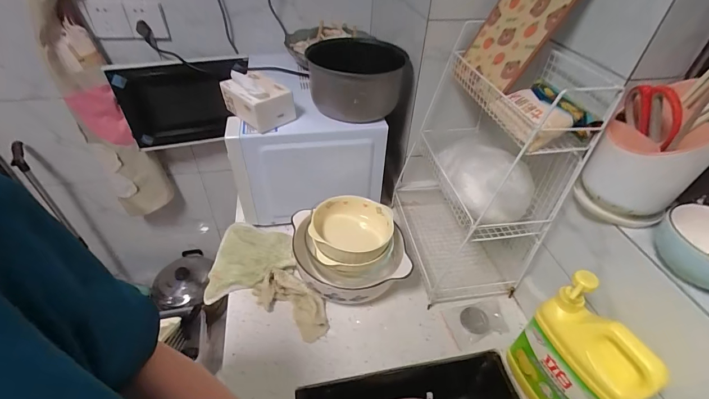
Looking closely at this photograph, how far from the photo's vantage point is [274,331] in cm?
63.9

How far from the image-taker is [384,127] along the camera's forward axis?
72.2cm

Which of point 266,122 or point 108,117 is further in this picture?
point 108,117

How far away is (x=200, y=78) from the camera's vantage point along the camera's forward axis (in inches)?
35.99

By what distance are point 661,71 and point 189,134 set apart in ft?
3.53

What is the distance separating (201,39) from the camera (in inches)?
37.85

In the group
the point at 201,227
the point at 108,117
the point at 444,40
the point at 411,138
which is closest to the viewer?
the point at 444,40

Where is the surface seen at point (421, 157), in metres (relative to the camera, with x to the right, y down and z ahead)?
(0.164, -0.104, 0.836)

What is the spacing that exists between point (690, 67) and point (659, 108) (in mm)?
103

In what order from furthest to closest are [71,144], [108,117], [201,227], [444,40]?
[201,227] > [71,144] > [108,117] > [444,40]

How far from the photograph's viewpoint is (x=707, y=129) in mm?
403

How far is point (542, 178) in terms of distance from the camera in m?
0.58

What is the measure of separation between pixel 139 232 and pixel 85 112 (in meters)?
0.59

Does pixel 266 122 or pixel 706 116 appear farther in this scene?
pixel 266 122

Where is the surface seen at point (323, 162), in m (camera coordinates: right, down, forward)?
(-0.067, -0.079, 0.735)

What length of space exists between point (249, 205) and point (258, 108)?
0.25 meters

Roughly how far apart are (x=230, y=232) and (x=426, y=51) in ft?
1.92

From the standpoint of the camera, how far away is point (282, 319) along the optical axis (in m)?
0.66

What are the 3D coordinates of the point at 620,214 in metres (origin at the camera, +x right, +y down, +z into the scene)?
(0.376, 0.021, 0.483)

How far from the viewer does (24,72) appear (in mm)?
894

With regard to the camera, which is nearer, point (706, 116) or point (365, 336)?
point (706, 116)

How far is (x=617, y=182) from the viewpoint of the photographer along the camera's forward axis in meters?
0.47

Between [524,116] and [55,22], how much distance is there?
1097 millimetres
